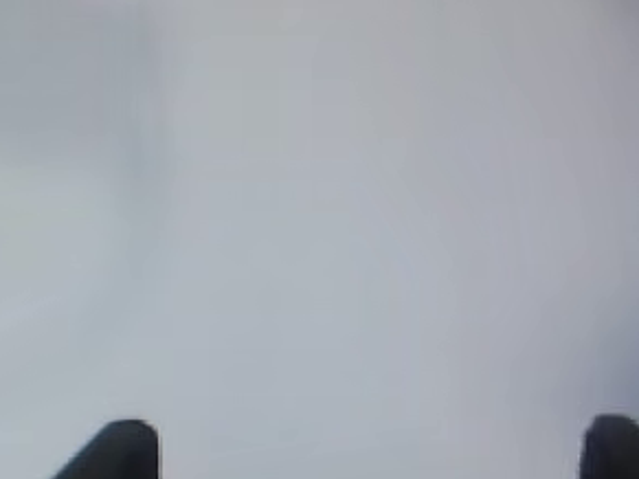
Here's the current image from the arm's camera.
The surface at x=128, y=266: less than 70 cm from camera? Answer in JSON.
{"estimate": true}
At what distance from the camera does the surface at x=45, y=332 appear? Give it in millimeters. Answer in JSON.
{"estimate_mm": 333}
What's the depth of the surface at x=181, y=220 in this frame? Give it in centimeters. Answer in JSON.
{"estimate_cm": 33.2}
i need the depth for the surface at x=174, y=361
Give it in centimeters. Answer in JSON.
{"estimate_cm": 33.6}
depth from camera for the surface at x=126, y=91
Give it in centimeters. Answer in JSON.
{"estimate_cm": 32.8}
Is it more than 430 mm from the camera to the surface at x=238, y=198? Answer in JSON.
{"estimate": false}
